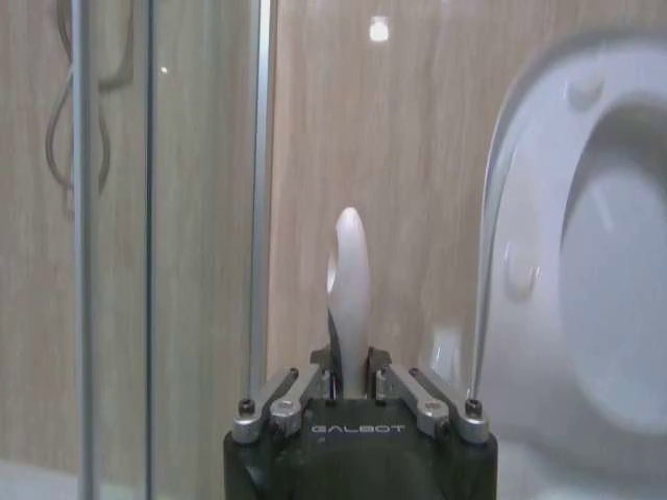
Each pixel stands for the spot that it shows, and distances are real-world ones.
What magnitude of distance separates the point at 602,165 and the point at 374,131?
1.376ft

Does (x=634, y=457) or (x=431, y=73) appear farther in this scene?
(x=431, y=73)

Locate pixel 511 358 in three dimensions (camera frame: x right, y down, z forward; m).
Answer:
(0.210, 0.091, 0.400)

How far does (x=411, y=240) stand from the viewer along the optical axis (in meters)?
0.748

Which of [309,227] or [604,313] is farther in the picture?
[309,227]

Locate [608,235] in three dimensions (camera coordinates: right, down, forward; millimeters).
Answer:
(387, -23, 471)

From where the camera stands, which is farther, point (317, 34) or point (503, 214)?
point (317, 34)

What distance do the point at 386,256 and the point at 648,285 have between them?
435 millimetres

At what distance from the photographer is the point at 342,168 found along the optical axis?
761 mm

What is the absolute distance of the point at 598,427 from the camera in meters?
0.391

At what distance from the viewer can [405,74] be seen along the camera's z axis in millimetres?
740

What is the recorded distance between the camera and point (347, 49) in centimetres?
75.3

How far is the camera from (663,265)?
1.491ft

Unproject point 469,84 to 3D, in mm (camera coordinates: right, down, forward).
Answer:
(290, -279, 723)

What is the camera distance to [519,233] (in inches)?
16.46

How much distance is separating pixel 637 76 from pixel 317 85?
558 millimetres

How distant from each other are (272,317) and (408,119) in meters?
0.454

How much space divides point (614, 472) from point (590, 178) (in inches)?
11.40

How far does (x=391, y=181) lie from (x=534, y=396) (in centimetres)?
44.5

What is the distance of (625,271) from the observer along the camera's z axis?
1.524 ft

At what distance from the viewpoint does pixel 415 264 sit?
749 mm
